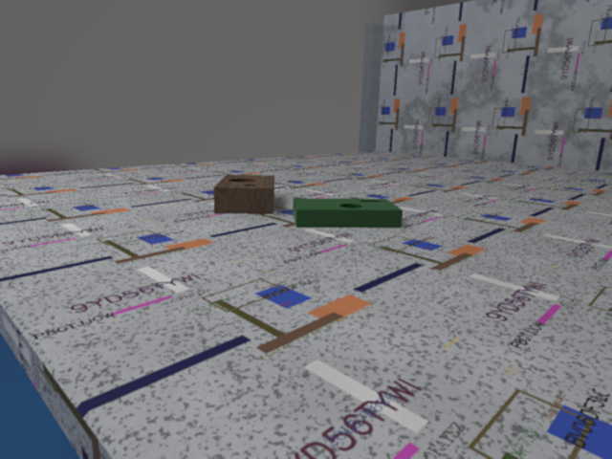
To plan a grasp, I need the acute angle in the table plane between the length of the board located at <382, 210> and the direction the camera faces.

~84 degrees

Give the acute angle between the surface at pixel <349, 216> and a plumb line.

~0 degrees

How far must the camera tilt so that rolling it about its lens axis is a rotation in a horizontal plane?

~75 degrees

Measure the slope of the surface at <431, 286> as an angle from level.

~0 degrees

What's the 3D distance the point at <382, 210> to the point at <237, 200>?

~17 cm

